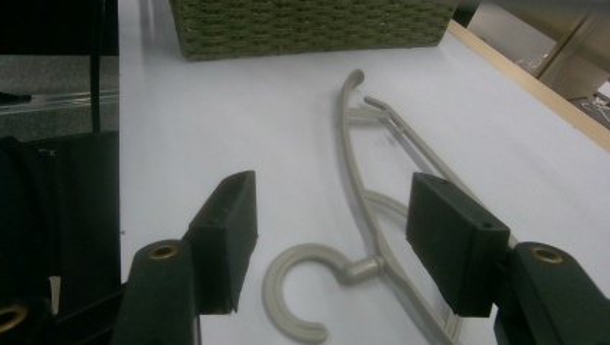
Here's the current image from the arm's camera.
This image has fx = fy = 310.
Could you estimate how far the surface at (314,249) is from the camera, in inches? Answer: 9 in.
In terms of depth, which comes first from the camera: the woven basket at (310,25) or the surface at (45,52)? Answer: The woven basket at (310,25), by the look of it.
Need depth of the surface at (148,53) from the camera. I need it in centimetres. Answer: It's about 36 cm away.
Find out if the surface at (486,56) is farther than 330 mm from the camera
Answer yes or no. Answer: yes
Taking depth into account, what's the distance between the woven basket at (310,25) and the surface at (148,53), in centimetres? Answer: I get 19 cm.
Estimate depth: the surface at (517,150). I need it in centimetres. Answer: The camera is 33 cm from the surface at (517,150).
